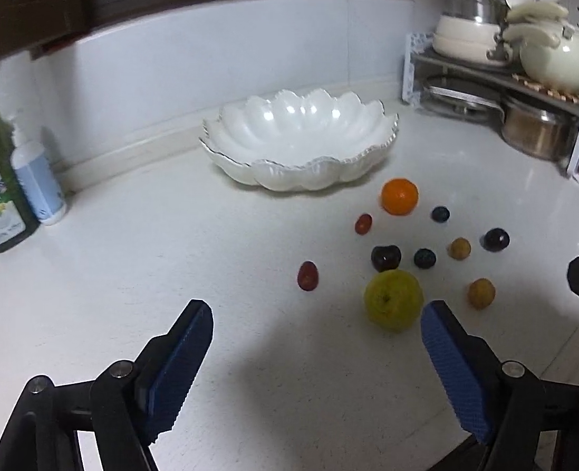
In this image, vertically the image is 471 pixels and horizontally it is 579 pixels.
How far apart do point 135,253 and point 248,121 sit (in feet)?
0.97

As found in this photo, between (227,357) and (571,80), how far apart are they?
2.098 feet

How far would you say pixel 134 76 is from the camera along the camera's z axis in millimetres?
448

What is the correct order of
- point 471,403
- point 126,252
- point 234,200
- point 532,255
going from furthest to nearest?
1. point 234,200
2. point 126,252
3. point 532,255
4. point 471,403

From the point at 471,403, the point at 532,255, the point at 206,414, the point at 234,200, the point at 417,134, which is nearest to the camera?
the point at 471,403

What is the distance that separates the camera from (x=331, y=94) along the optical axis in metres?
0.63

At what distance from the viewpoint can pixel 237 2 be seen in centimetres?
44.4

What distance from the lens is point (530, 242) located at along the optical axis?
0.31m

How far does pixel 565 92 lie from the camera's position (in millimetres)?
369

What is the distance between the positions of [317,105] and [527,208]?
15.29 inches

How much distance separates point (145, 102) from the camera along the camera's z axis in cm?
48.5

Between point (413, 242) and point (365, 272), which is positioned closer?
point (365, 272)

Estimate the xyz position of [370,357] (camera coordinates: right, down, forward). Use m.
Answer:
(0.063, 0.097, 0.240)

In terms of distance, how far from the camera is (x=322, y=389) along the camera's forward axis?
0.22 metres

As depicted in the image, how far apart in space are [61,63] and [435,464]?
0.67 meters

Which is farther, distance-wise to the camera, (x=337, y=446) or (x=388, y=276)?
(x=388, y=276)

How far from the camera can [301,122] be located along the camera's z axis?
547mm

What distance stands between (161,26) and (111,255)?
0.36 m

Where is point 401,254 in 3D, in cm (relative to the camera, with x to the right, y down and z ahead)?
(10.7, 1.9, 29.9)

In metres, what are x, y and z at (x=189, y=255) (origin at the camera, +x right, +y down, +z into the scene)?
(-0.111, 0.023, 0.348)

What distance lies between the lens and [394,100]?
27.05 inches

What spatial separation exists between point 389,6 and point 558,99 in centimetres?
40.5
